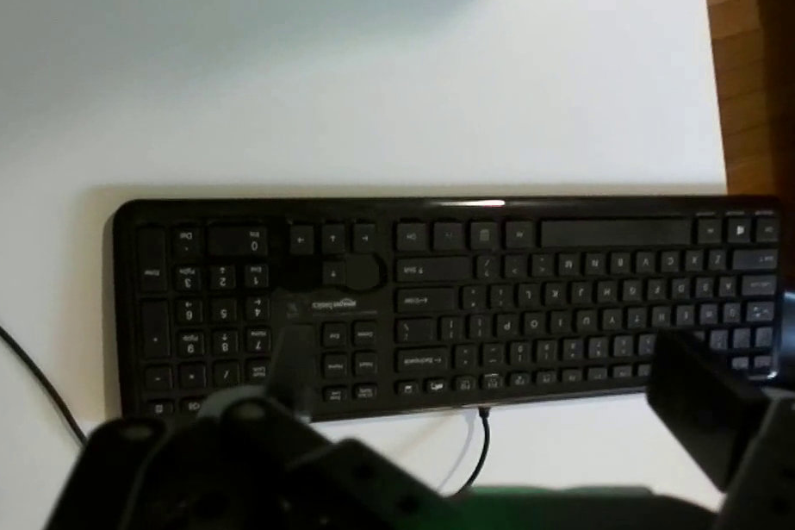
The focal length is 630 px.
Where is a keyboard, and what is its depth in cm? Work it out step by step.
Location: (475, 302)
Endpoints: (115, 311), (780, 305)
Apparent size = sqrt((780 - 115)^2 + (311 - 305)^2) = 665 px
Real size ≈ 45.1 cm
Depth = focal length * real size / apparent size = 630 * 45.1 / 665 = 42.7 cm
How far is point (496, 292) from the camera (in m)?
0.402
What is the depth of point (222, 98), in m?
0.360
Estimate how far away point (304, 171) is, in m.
0.378
